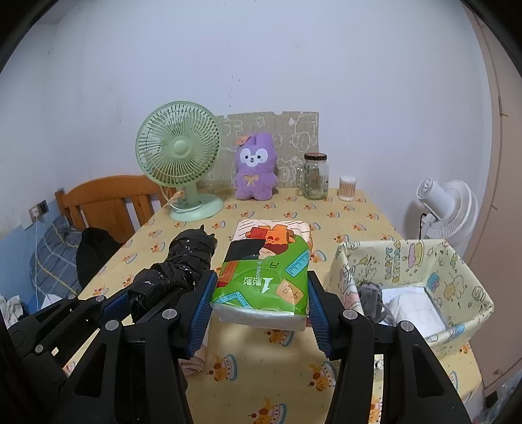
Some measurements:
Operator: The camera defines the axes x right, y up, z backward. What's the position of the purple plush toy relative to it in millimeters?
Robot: [-9, 209, -610]
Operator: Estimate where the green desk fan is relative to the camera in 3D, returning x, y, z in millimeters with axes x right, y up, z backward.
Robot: [-184, 188, -404]
